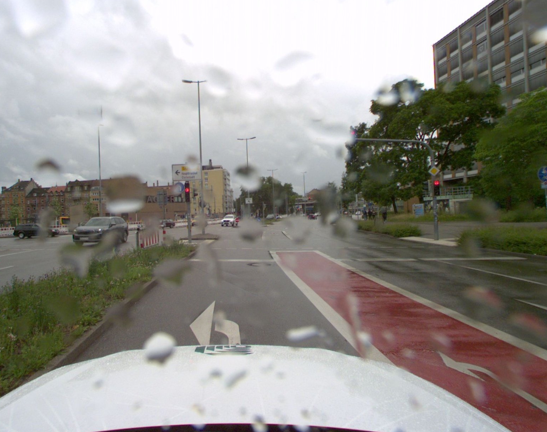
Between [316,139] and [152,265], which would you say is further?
[316,139]

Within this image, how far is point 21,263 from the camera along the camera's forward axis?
7076 mm

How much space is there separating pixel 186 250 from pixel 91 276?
7084 millimetres

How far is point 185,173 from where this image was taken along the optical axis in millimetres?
18984

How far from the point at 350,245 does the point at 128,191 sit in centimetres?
5575

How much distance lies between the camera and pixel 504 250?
547 inches

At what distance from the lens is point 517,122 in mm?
18576

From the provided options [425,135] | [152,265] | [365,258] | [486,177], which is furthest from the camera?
[425,135]

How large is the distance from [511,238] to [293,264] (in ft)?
27.2

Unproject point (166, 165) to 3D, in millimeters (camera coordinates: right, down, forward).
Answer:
(-6068, -2798, 18584)

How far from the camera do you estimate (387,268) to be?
33.1 ft

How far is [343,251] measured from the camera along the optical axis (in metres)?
14.5

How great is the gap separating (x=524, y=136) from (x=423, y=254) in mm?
10074

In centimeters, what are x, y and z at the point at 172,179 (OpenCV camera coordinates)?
(-584, -205, 1891)

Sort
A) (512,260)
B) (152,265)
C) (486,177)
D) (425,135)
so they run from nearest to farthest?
(152,265) < (512,260) < (486,177) < (425,135)

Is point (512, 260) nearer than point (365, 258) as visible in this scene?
No

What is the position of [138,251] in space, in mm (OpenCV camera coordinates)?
(-4657, 1219, 11195)

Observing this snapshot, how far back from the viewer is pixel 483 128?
49.2m

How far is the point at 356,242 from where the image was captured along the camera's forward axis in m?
19.3

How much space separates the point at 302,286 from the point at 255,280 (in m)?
1.18

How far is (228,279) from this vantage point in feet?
26.8

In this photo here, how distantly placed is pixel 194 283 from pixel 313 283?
2.64 metres

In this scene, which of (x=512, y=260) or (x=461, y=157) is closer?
(x=512, y=260)
